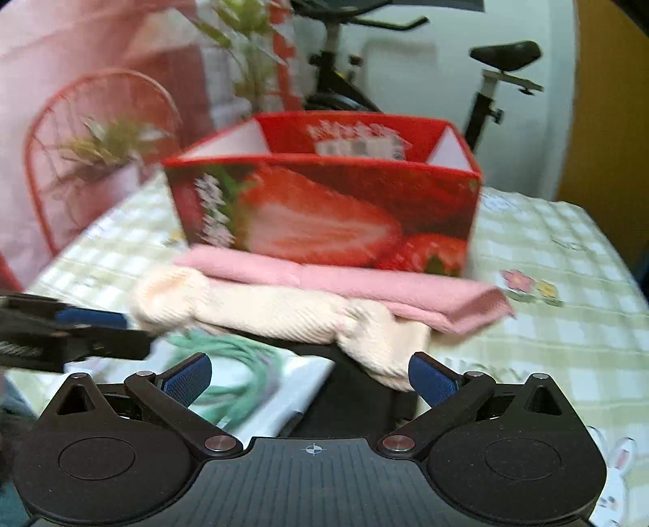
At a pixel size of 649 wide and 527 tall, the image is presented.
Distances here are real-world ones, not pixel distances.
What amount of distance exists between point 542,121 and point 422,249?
113.9 cm

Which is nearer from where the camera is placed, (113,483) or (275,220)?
(113,483)

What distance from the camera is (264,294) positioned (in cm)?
24.3

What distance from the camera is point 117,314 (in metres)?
0.200

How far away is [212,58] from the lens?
24.57 inches

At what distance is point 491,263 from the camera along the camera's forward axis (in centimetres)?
30.9

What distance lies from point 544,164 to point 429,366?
1148 mm

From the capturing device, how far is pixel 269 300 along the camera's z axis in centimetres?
23.8

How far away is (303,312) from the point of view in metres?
0.227

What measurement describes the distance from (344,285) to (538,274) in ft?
0.796

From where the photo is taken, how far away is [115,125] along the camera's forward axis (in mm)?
508

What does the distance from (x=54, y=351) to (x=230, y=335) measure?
0.435 feet

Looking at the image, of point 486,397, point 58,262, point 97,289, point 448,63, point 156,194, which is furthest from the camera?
point 448,63

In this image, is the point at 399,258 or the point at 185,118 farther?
the point at 185,118

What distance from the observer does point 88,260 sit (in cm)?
38.8

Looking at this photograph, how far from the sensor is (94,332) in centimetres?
13.3

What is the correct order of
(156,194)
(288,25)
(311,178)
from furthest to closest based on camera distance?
1. (288,25)
2. (156,194)
3. (311,178)

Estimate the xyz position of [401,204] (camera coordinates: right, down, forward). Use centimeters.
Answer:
(7.2, -6.3, 22.8)

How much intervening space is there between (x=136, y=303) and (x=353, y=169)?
21.8 centimetres

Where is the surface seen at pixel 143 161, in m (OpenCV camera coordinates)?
(-0.408, -0.299, 0.612)

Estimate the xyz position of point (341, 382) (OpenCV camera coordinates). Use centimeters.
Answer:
(2.0, 6.6, 19.6)

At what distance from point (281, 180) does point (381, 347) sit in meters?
0.158

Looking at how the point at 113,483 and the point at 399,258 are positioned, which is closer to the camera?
the point at 113,483
